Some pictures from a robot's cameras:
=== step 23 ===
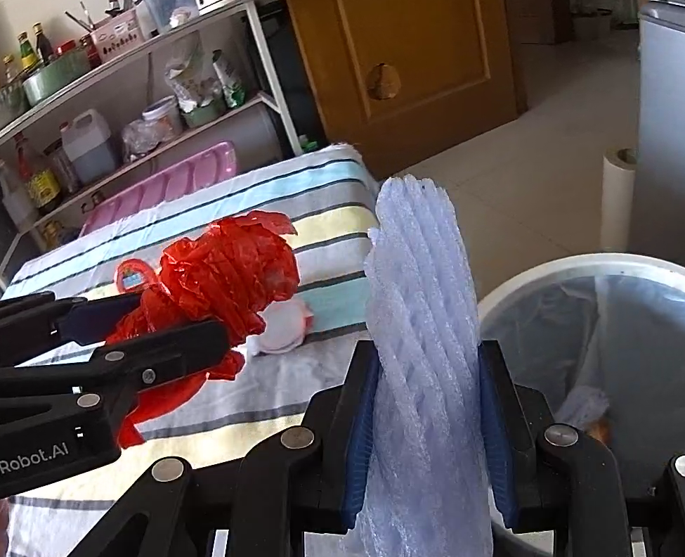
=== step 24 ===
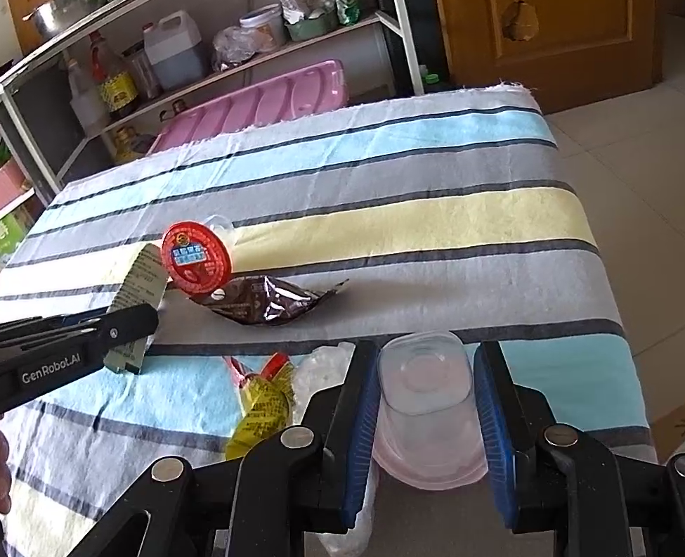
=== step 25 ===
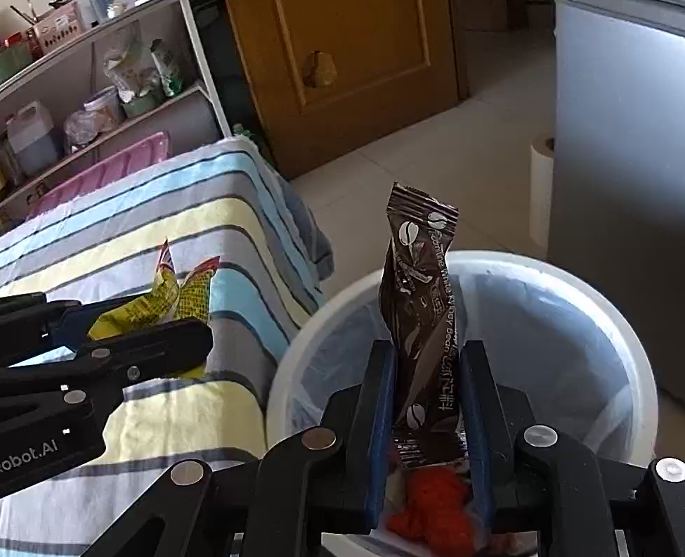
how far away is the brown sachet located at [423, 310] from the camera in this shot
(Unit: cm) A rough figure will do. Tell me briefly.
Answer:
12 cm, roughly.
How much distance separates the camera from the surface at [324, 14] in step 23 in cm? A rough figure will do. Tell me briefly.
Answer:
The surface at [324, 14] in step 23 sits about 108 cm away.
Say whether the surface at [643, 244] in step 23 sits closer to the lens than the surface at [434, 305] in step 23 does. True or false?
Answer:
false
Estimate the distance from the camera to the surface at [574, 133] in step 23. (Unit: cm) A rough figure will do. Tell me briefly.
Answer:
Somewhere near 133 cm.
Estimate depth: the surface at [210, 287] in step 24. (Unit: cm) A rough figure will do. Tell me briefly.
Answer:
I'd estimate 25 cm.
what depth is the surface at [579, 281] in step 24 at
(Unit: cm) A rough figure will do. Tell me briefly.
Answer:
Estimated at 18 cm.
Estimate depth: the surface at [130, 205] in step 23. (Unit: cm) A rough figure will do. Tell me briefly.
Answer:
112 cm from the camera.
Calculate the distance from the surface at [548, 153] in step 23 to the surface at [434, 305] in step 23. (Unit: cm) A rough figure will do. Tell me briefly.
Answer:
It's about 141 cm.
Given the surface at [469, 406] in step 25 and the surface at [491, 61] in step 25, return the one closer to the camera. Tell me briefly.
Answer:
The surface at [469, 406] in step 25 is in front.
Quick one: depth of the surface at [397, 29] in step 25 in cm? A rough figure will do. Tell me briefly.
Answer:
The surface at [397, 29] in step 25 sits about 127 cm away.
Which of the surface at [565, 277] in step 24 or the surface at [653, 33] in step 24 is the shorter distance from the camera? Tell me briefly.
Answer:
I'd say the surface at [565, 277] in step 24.
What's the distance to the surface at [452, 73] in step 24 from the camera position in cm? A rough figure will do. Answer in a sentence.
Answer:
The camera is 105 cm from the surface at [452, 73] in step 24.
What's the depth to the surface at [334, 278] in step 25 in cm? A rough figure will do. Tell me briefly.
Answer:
Close to 103 cm.
